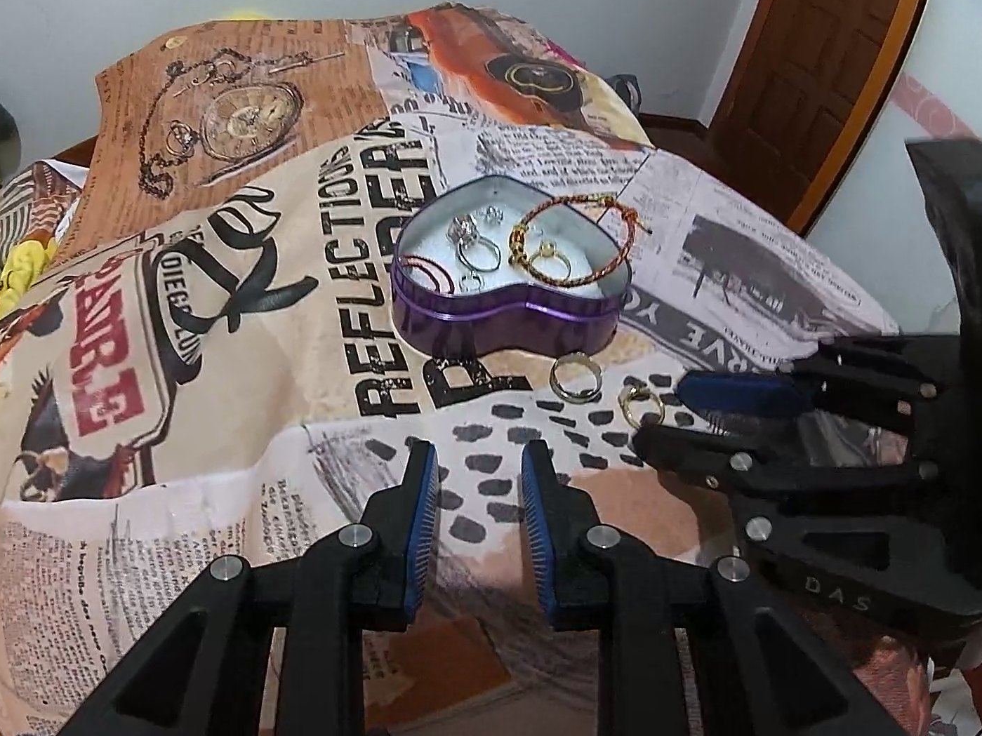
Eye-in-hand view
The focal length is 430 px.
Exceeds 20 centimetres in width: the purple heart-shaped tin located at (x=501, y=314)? No.
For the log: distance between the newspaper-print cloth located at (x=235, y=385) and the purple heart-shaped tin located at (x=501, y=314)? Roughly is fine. The distance is about 11 centimetres.
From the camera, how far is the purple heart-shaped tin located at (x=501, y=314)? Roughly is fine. 16 centimetres, roughly.
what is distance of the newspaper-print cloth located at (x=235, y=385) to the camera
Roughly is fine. Its depth is about 15 centimetres.
